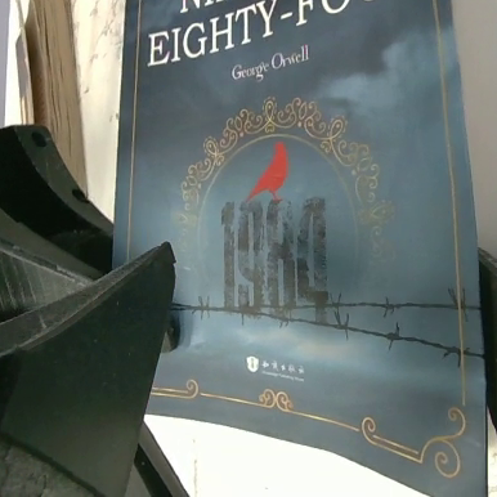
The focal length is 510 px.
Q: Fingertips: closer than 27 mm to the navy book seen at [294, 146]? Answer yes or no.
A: no
